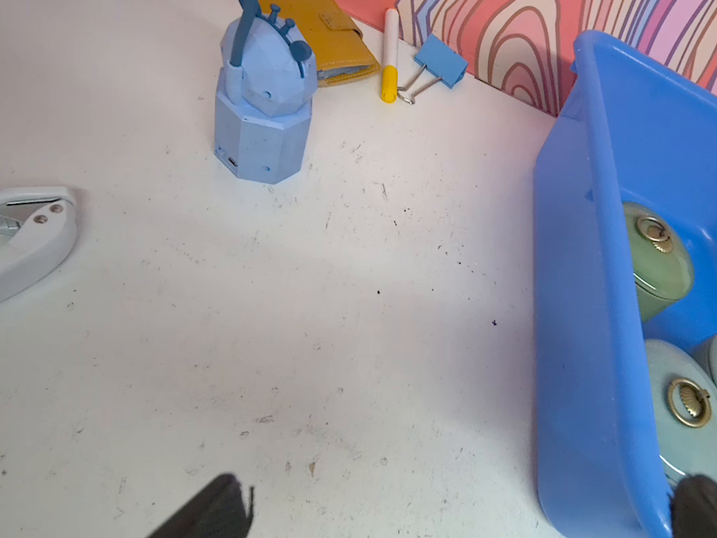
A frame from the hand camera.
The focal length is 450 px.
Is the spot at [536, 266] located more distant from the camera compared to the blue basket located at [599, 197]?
yes
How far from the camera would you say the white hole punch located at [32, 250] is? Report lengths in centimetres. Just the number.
26.0
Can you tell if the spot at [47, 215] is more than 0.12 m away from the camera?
yes
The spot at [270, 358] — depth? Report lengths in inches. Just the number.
11.2
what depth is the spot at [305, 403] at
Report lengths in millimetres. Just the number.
275
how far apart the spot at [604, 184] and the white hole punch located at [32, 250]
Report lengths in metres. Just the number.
0.306
